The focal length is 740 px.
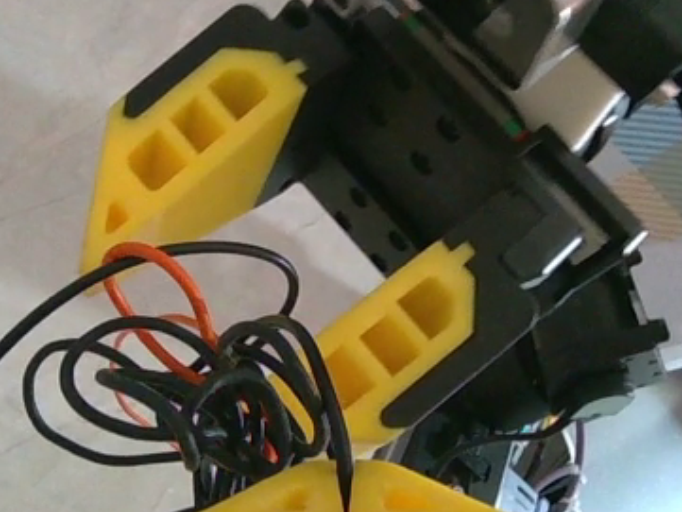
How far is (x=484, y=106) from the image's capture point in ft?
0.547

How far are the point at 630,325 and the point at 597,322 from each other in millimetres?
17

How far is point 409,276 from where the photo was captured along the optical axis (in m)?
0.152

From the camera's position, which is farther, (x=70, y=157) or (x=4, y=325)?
(x=70, y=157)

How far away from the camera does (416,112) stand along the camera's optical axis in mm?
170

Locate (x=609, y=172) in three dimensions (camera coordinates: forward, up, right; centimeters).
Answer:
(73.7, 8.3, 26.8)

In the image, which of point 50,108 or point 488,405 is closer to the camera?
point 50,108

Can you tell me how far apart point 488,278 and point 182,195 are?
0.066 m

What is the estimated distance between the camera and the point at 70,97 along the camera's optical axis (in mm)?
435

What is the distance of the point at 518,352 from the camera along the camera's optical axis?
466 millimetres

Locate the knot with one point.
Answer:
(201, 382)

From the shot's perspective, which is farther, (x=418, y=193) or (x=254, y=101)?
(x=418, y=193)

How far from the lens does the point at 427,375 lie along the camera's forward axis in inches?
5.91

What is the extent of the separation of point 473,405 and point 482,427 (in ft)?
0.057

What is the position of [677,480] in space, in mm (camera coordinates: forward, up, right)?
(649, -195, 292)

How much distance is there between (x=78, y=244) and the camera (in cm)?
39.2

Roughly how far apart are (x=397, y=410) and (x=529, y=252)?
1.69 inches

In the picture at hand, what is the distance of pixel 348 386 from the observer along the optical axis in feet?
0.495
